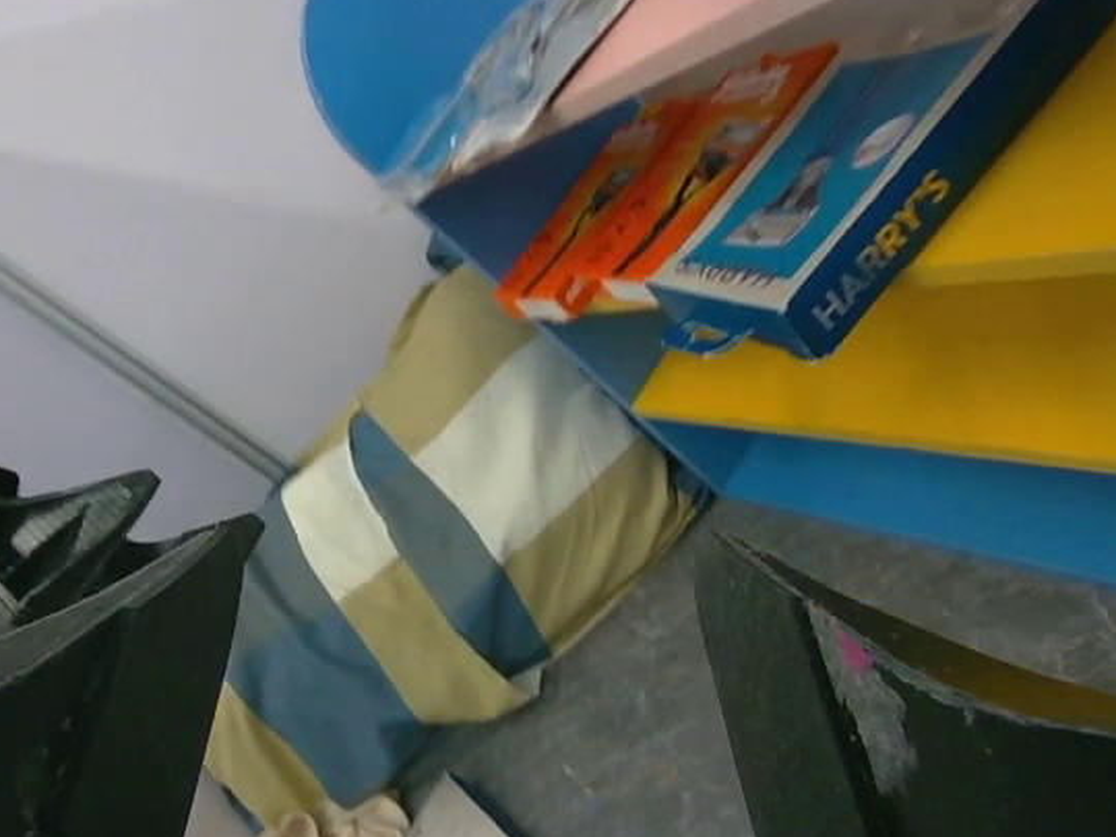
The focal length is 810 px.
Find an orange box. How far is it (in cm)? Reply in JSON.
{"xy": [536, 288], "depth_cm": 55.9}
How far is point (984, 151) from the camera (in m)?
0.32
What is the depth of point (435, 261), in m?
0.81
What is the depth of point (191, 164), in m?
0.82
